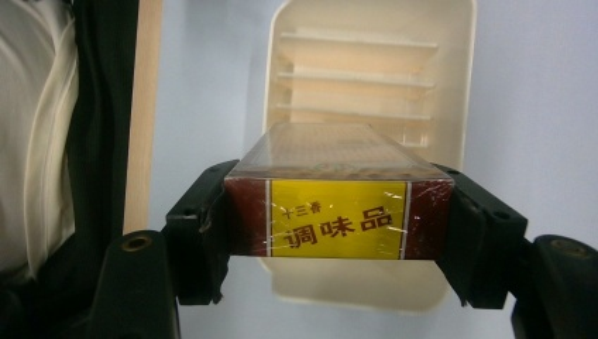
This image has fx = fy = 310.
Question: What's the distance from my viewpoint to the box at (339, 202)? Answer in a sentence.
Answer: It's roughly 79 mm from the lens.

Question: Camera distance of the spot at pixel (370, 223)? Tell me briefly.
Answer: 80 mm.

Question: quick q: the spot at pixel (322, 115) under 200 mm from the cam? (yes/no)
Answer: no

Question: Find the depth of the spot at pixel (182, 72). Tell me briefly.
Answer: Roughly 301 mm.

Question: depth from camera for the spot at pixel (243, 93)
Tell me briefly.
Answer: 302 mm, roughly.

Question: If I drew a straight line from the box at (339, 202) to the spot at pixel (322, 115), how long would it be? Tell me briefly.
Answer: Approximately 194 mm.

